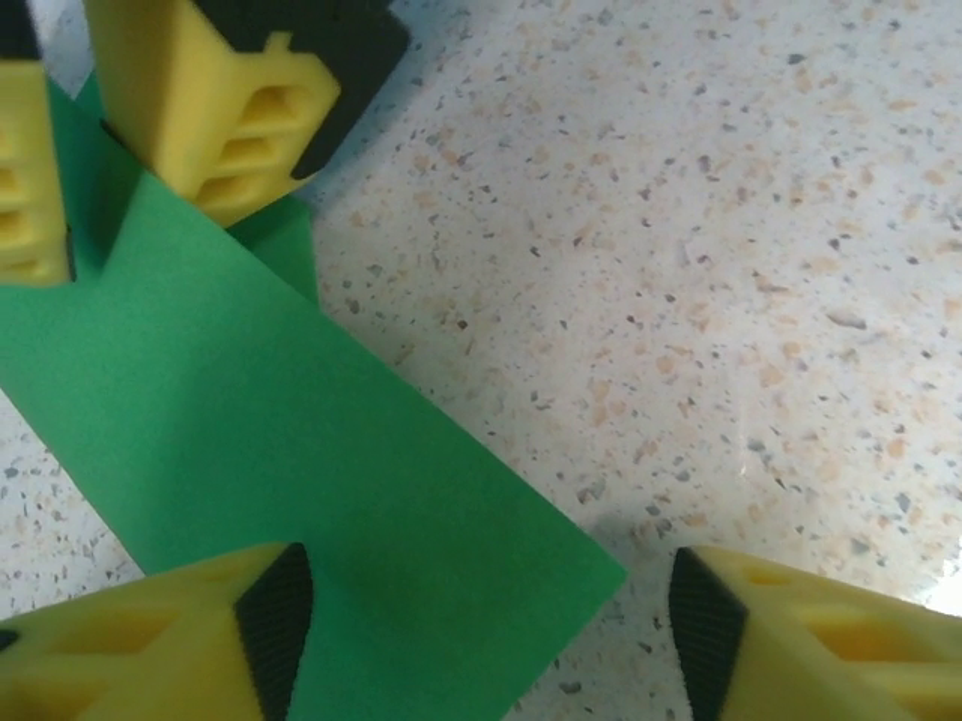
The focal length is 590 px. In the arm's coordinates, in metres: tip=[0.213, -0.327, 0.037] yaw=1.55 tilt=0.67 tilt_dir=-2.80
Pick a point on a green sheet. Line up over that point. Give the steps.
Green sheet: at (218, 419)
Spot straight below the gripper: (488, 574)
Error right in the image ≈ -0.050 m
Error up in the image ≈ 0.025 m
Image right, in the arm's axes = (cos(yaw), sin(yaw)) = (cos(1.55), sin(1.55)) = (0.021, 1.000)
Image up, in the arm's axes = (-sin(yaw), cos(yaw)) = (-1.000, 0.021)
Move = error right × image right + error up × image up = -0.050 × (0.021, 1.000) + 0.025 × (-1.000, 0.021) = (-0.026, -0.049) m
Target = tip + move = (0.213, -0.327) + (-0.026, -0.049) = (0.187, -0.376) m
Distance to move = √((-0.026)² + (-0.049)²) = 0.055 m
Lined up before moving (within 0.02 m)? 0.055 ≥ 0.02, so no
